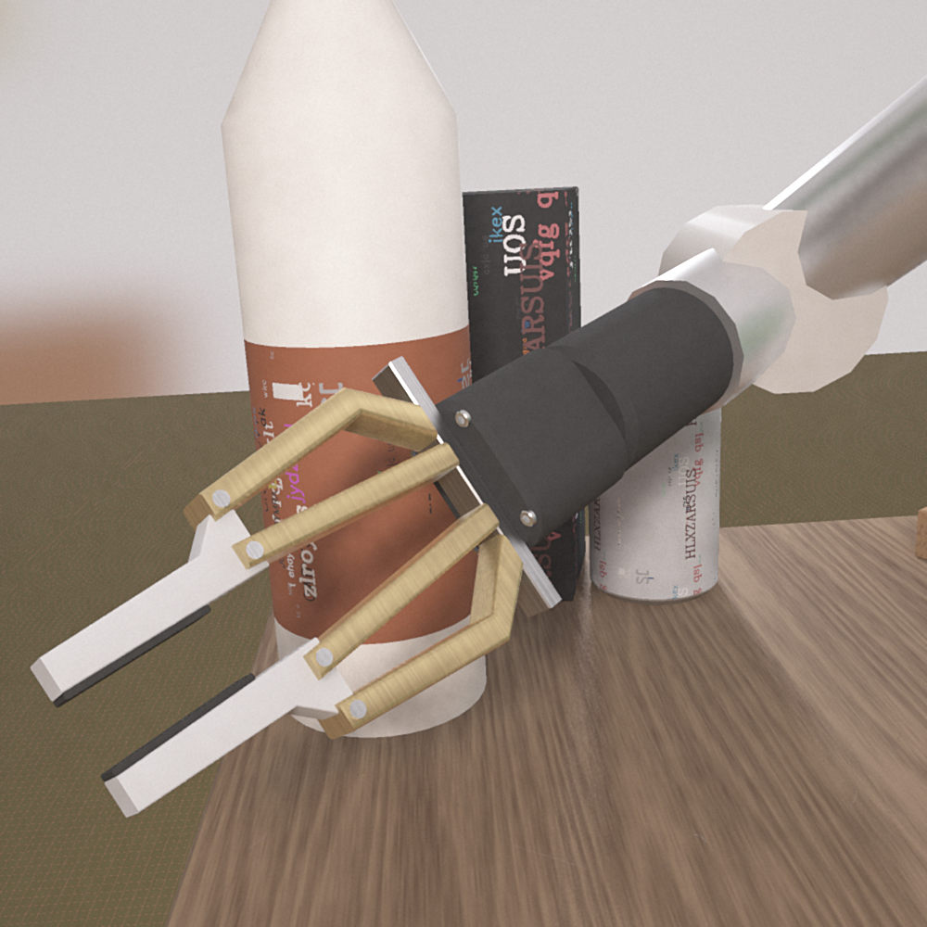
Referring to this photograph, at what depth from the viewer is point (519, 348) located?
0.491 meters

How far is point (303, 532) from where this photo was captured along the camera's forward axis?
0.855ft

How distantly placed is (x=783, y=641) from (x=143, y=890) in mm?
1263

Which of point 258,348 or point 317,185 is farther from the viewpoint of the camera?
point 258,348

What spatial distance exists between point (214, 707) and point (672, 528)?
0.307 m

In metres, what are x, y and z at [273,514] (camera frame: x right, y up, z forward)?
(-0.074, -0.020, 0.399)

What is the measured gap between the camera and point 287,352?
0.370 m

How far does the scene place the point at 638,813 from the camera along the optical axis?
0.350 metres

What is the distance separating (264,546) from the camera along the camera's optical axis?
0.253 m

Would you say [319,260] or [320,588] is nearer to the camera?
[319,260]

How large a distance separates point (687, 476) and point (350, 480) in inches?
7.39

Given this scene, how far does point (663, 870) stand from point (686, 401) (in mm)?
150

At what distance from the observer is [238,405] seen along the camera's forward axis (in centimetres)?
460.0

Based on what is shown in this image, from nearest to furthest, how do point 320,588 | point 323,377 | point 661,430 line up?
point 661,430 < point 323,377 < point 320,588

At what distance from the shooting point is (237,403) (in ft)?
15.222

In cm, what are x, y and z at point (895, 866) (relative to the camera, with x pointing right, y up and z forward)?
(13.3, -12.4, 31.7)

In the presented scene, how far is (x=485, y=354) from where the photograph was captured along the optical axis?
496mm

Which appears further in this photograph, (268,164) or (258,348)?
(258,348)

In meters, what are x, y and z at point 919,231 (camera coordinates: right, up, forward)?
(0.161, 0.082, 0.365)

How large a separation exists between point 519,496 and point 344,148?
5.41 inches

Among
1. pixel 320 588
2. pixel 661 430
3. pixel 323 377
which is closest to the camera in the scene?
pixel 661 430

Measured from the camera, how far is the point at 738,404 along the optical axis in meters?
4.126

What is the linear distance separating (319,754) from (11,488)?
3413 millimetres
